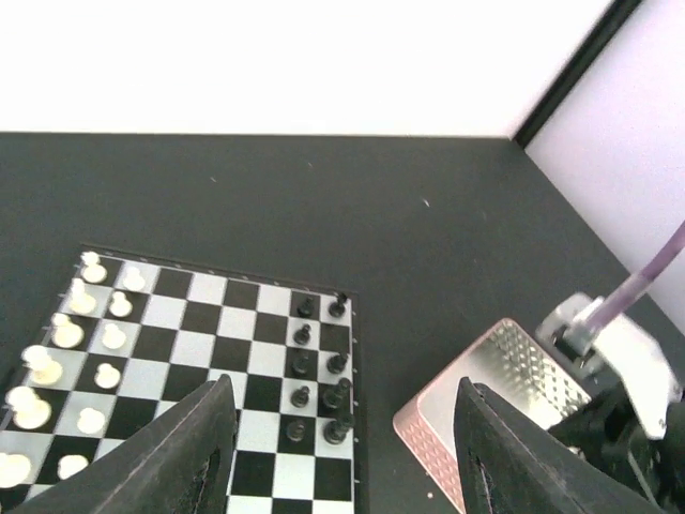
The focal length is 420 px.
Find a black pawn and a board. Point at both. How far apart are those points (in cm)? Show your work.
Black pawn: pixel (336, 431), depth ~ 34.5 cm
Board: pixel (200, 323), depth ~ 37.7 cm
Offset across the image ~ 14.8 cm
Depth offset = 37.7 - 34.5 = 3.2 cm
Distance = sqrt(offset across the image**2 + depth offset**2) = sqrt(14.8**2 + 3.2**2) = 15.1 cm
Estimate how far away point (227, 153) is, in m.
0.548
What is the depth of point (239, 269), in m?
0.443
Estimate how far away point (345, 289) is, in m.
0.454
